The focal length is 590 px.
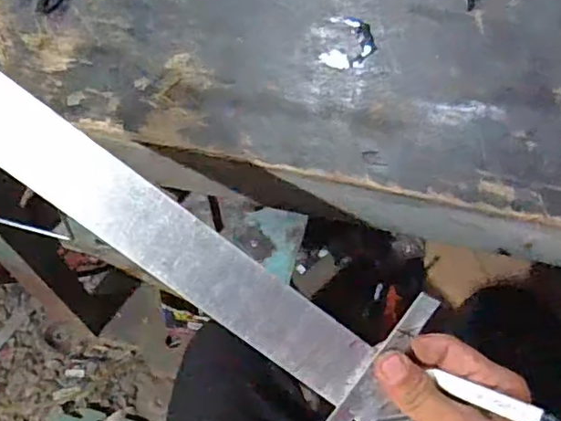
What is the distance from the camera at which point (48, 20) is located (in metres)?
0.48

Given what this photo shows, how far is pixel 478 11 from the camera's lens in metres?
0.50

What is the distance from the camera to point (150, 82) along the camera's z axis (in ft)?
1.50

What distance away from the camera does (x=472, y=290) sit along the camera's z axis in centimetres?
111.6

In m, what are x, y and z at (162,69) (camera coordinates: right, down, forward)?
(-0.091, -0.106, 0.461)

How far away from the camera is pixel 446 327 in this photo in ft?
3.67

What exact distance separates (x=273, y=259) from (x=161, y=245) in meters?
0.43

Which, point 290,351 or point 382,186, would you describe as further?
point 382,186

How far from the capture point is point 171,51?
1.541 feet

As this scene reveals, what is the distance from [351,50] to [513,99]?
0.13 metres

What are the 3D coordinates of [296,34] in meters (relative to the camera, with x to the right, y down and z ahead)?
(0.012, -0.137, 0.478)

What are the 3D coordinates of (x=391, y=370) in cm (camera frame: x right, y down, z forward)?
(6.3, 9.2, 33.3)

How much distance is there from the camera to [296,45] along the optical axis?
0.47 meters

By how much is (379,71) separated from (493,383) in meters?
0.25

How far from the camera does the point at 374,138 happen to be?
1.446 ft

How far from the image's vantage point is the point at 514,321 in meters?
1.14

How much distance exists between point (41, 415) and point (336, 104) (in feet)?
3.02

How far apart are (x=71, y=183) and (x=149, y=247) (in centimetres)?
5.6

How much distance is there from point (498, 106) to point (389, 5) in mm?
124

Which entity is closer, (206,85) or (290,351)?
(290,351)
